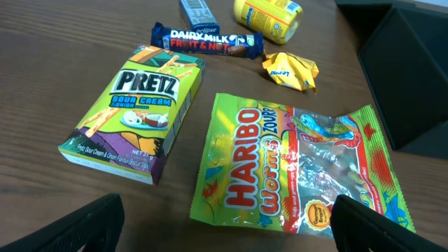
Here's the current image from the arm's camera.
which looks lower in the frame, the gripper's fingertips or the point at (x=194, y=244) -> the point at (x=194, y=244)
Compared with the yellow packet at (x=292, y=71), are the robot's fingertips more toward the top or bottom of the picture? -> bottom
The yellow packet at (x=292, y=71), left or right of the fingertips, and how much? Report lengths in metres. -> 0.082 right
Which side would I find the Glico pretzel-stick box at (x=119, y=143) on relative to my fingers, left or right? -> left
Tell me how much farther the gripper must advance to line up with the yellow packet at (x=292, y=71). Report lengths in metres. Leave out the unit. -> 0.208
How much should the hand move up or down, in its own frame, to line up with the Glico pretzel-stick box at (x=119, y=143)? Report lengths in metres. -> 0.021 down
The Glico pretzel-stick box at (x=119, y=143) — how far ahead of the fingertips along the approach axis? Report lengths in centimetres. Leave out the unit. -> 8.9
